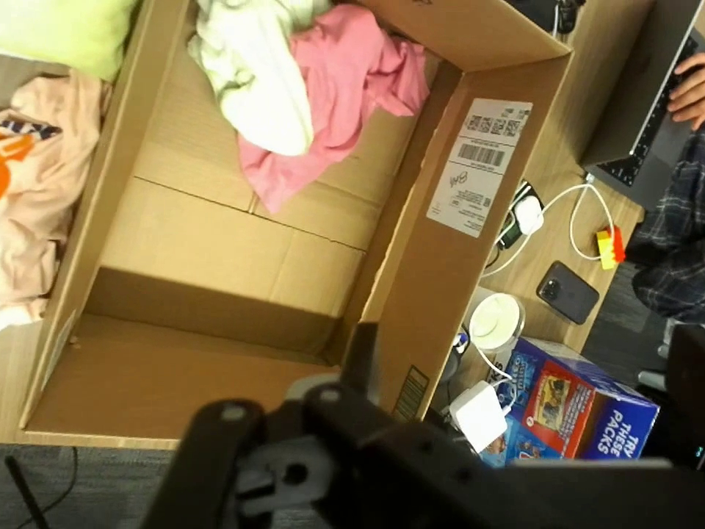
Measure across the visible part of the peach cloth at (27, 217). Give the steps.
Actual span ≈ 24.5 cm
Edge pixels: (27, 84), (27, 322)
Apparent span = 322 − 84 = 238 px
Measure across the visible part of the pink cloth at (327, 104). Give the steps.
Actual span ≈ 12.6 cm
Edge pixels: (291, 52), (355, 143)
Apparent span = √((355 − 291)² + (143 − 52)²) = 111 px
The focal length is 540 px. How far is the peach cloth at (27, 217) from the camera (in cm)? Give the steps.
Depth = focal length × actual span / apparent span = 540 × 24.5 / 238 = 55.6 cm
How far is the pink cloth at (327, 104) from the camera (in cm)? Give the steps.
Depth = focal length × actual span / apparent span = 540 × 12.6 / 111 = 61.3 cm
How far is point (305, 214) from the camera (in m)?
0.711
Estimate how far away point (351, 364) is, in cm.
13.1
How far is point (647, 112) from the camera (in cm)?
84.5
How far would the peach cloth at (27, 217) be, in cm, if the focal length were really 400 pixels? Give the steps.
Depth = focal length × actual span / apparent span = 400 × 24.5 / 238 = 41.2 cm
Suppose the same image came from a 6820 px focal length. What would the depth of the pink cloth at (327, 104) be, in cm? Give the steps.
Depth = focal length × actual span / apparent span = 6820 × 12.6 / 111 = 774.2 cm
